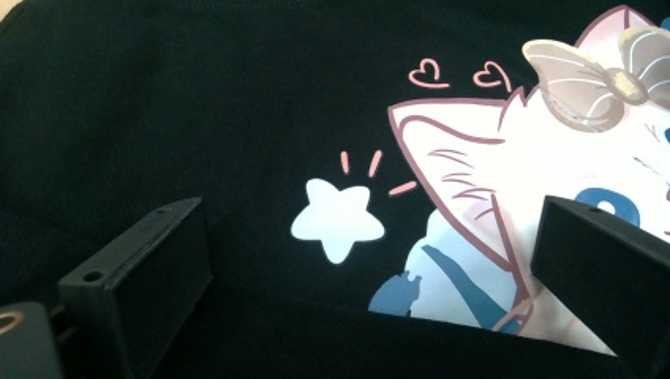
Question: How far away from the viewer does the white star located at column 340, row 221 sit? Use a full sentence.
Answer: Measured from the camera, the white star located at column 340, row 221 is 92 mm away.

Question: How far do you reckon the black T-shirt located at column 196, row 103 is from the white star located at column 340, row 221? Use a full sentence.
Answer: Between the black T-shirt located at column 196, row 103 and the white star located at column 340, row 221, the distance is 57 mm.

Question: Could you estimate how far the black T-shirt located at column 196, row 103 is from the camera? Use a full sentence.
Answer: Looking through the camera, the black T-shirt located at column 196, row 103 is about 104 mm away.

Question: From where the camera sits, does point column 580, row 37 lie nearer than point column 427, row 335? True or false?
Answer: false

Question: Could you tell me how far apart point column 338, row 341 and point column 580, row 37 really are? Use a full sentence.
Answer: The distance from point column 338, row 341 to point column 580, row 37 is 136 mm.

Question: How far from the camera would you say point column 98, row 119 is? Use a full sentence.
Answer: Looking through the camera, point column 98, row 119 is about 98 mm away.

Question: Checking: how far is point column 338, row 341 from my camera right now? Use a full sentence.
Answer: Relative to the camera, point column 338, row 341 sits at a depth of 80 mm.

